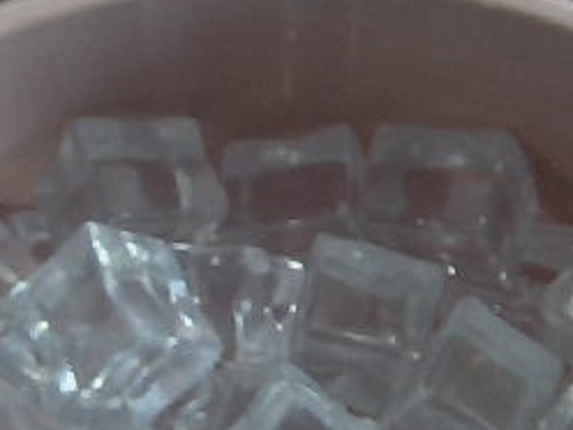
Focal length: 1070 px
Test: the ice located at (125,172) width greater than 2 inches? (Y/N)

N.

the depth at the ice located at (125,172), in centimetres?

Approx. 17 centimetres.

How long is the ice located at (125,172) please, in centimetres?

Approx. 3 centimetres.

